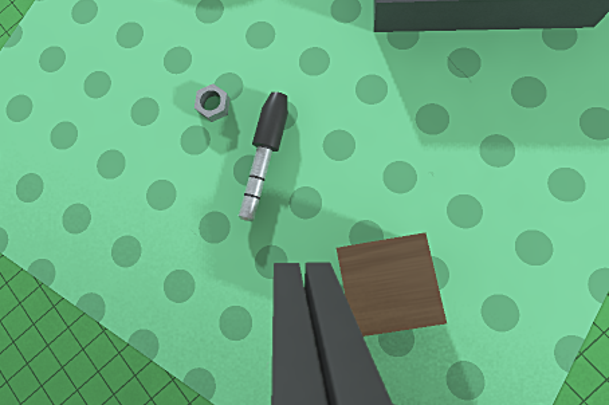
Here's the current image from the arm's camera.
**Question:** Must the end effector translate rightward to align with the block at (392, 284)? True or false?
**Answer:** true

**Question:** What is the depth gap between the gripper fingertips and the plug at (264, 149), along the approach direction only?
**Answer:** 10.3 centimeters

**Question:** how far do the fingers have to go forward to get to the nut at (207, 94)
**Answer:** 12.4 centimeters

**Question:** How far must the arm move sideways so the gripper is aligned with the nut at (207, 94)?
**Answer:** 2.8 centimeters to the left

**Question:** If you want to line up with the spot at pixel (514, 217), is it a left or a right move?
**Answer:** right

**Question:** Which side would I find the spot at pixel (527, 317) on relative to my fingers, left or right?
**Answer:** right

